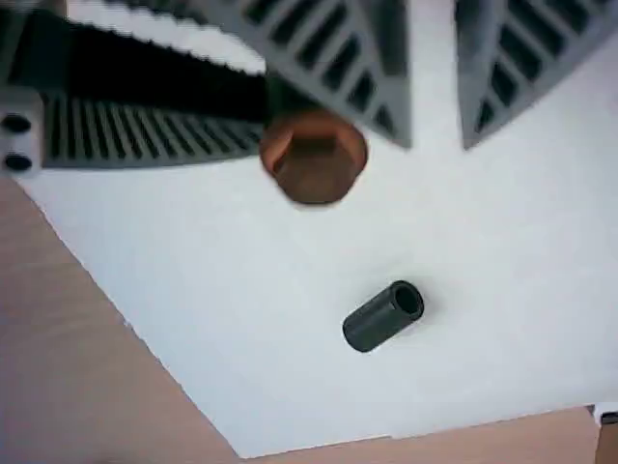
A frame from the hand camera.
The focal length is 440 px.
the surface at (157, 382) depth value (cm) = 26
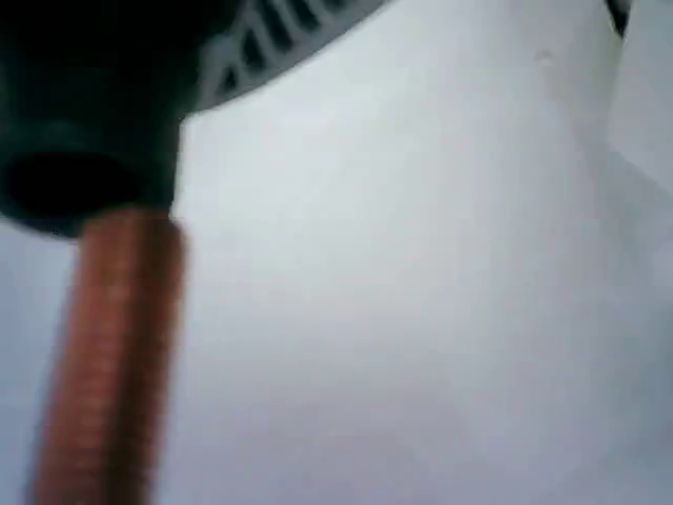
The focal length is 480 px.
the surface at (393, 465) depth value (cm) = 20
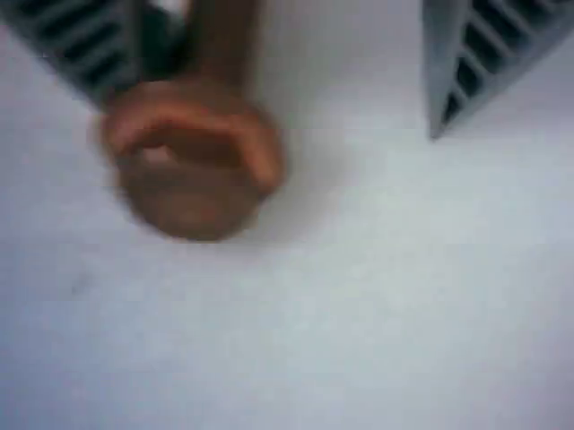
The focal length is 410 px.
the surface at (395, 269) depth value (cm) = 14
